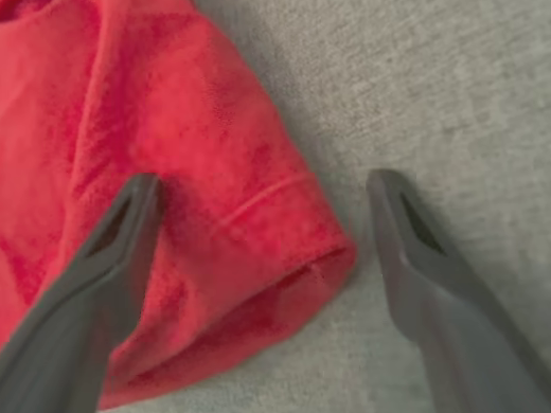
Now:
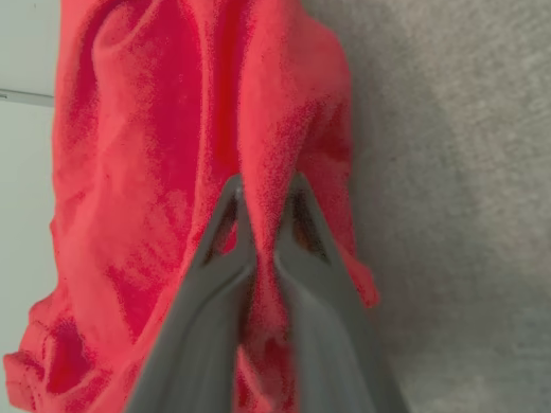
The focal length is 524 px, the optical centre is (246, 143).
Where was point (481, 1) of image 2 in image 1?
[325, 33]
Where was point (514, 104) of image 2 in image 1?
[341, 122]
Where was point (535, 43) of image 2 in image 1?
[359, 74]
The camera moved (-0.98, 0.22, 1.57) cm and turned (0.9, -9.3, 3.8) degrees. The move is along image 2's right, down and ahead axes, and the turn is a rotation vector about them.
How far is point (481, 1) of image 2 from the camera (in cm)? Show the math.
Same point in image 1: (325, 33)
Lens distortion: small
Without the rotation = (325, 33) rotated by (-0.9, 9.3, -3.8) degrees = (407, 30)
Shift in x = 407 - 481 = -74 px
Pixels from centre = 407 - 246 = 161 px
Depth = (focal length * move right - pixels from centre * move ahead) / shift = (524 * (-0.98) - 161 * 1.57) / (-74) = (-513.52 - 252.77) / (-74) = -766.29 / (-74) = 10.4 cm
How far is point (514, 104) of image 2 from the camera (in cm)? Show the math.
Same point in image 1: (341, 122)
Lens distortion: small
Without the rotation = (341, 122) rotated by (-0.9, 9.3, -3.8) degrees = (431, 120)
Shift in x = 431 - 514 = -83 px
Pixels from centre = 431 - 246 = 185 px
Depth = (focal length * move right - pixels from centre * move ahead) / shift = (524 * (-0.98) - 185 * 1.57) / (-83) = (-513.52 - 290.45) / (-83) = -803.97 / (-83) = 9.7 cm
